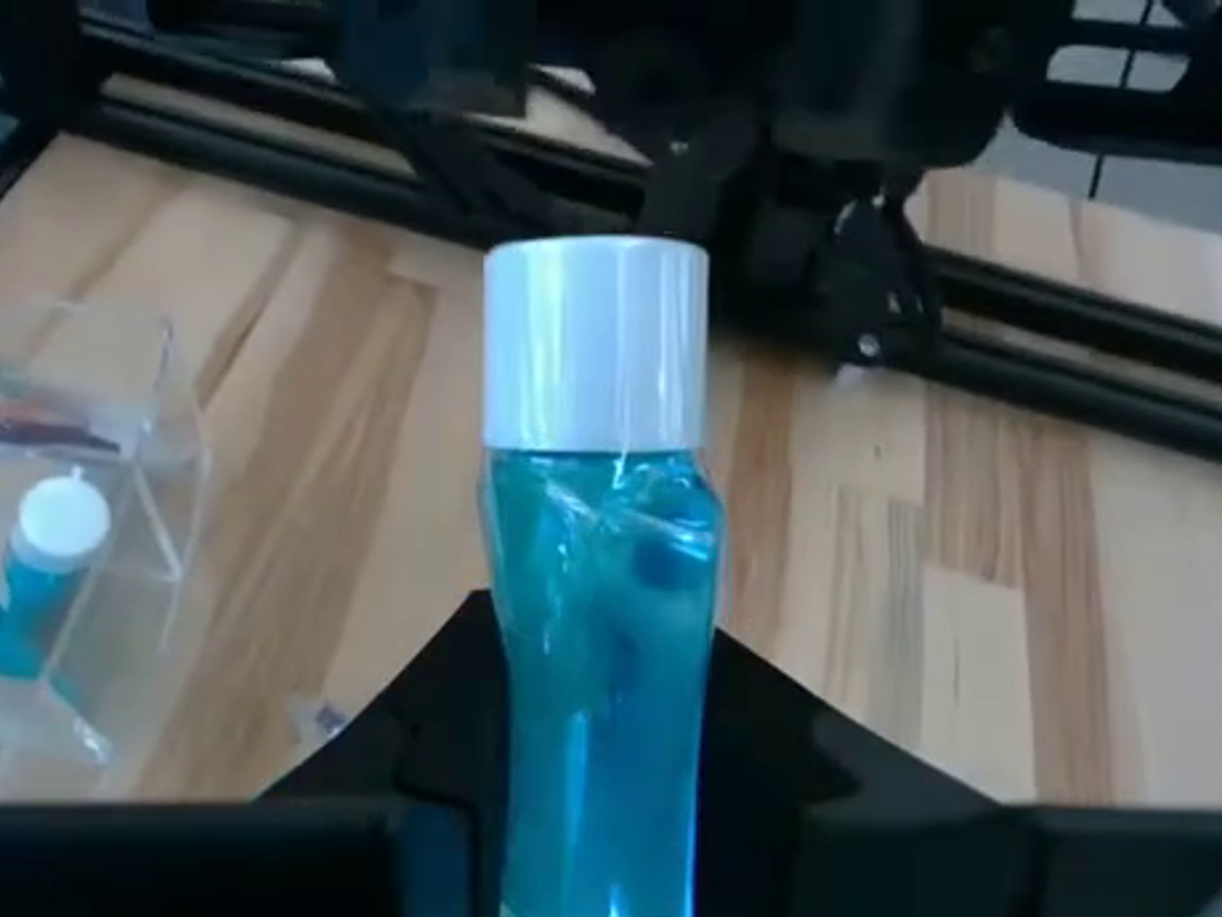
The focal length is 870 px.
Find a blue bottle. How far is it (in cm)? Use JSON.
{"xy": [593, 586], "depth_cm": 8.0}
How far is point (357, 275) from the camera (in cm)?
41.4
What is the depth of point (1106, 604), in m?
0.364
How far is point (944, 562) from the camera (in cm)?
36.6
